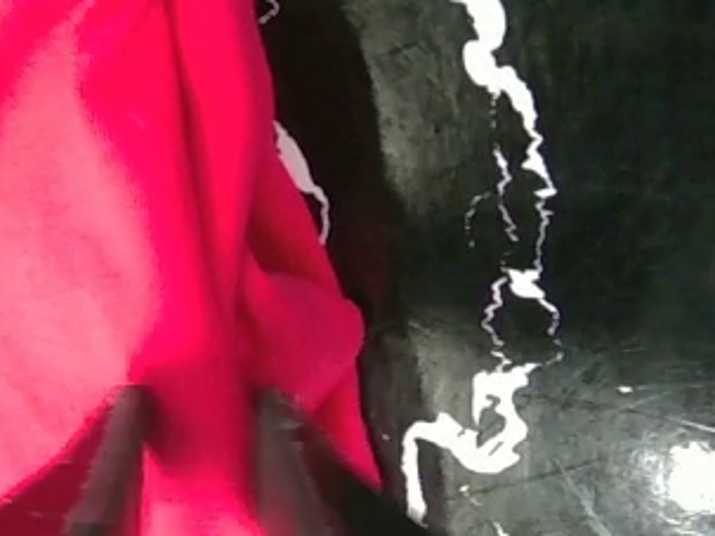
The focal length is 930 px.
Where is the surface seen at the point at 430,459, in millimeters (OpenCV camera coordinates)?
(13, 36, 176)

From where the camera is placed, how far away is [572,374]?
0.538 feet

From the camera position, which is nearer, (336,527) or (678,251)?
(336,527)

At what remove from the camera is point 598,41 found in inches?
5.80

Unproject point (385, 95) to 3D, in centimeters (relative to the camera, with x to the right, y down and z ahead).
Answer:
(0.4, -2.9, 15.8)

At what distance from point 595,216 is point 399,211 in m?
0.03

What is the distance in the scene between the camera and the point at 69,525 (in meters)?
0.09

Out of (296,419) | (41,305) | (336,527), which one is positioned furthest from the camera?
(41,305)

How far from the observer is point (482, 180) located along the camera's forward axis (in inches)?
6.23

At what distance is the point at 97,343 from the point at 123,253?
17mm

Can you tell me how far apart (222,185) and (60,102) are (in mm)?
28

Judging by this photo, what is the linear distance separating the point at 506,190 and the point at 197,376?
0.06 metres

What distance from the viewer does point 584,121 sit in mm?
151

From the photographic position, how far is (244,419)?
142 millimetres

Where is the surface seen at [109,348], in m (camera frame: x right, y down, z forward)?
(-0.040, 0.013, 0.145)

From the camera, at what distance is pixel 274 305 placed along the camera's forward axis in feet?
0.47

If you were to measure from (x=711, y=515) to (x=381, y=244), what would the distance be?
72mm

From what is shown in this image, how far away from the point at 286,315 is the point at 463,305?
0.117 ft

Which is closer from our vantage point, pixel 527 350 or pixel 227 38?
pixel 227 38

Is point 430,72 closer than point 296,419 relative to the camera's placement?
No

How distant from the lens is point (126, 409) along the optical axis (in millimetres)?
130

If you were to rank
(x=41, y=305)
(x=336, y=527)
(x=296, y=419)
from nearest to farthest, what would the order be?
1. (x=336, y=527)
2. (x=296, y=419)
3. (x=41, y=305)

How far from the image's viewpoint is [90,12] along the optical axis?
13.1 cm
